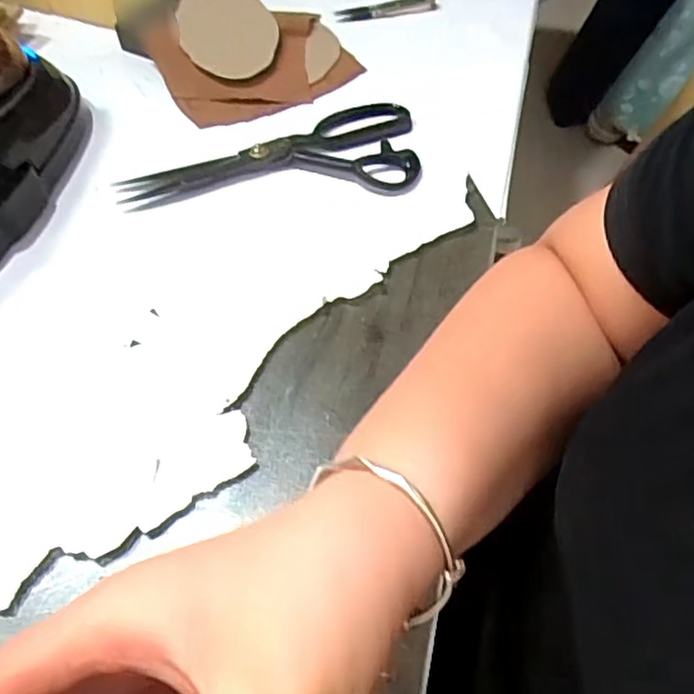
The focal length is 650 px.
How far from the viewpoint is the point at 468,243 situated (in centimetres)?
49.0

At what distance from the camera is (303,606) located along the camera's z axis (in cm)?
17.5

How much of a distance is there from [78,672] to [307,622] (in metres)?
0.06

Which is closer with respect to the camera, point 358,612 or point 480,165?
point 358,612

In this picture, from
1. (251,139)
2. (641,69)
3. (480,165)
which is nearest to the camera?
(251,139)

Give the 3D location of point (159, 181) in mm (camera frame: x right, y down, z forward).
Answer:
(-149, -131, 513)

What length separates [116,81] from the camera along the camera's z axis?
0.60 metres

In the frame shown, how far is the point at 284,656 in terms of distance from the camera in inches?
6.47

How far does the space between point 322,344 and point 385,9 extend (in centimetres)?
40.6

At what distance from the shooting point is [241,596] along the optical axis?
0.18m

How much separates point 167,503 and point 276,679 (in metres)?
0.23

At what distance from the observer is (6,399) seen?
1.369ft

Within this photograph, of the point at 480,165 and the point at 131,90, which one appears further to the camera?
the point at 480,165

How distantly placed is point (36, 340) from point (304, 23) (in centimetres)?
39.6

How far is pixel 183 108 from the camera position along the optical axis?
1.897ft

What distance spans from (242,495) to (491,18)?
1.984 feet

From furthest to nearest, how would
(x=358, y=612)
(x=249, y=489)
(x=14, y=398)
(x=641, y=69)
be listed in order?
(x=641, y=69) → (x=14, y=398) → (x=249, y=489) → (x=358, y=612)

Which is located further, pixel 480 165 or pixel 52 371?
pixel 480 165

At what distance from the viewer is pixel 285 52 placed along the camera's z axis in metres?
0.60

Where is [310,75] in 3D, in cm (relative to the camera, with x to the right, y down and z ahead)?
(-3.5, -25.6, 61.1)

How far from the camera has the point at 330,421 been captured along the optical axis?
40.8 centimetres

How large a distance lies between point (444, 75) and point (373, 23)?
15.0cm

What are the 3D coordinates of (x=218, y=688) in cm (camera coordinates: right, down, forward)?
(-3.1, 8.2, 15.5)
